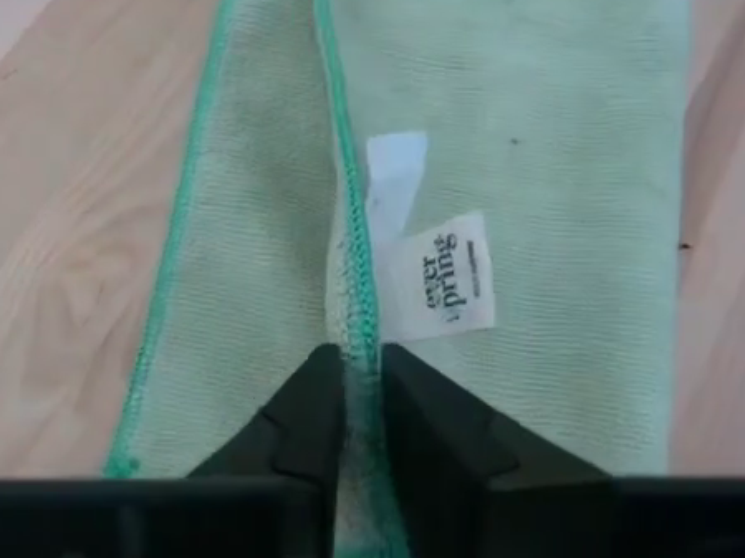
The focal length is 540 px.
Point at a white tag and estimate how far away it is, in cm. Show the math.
Position in the image: (434, 267)
Edges: (427, 231), (440, 334)
Size in pixels = √((440 - 427)² + (334 - 231)²) = 104 px
True size ≈ 3.0 cm
Depth = focal length × true size / size in pixels = 540 × 3.0 / 104 = 15.6 cm
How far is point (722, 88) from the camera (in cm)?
20.9
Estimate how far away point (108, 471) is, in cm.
17.2
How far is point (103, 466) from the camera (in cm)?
17.5
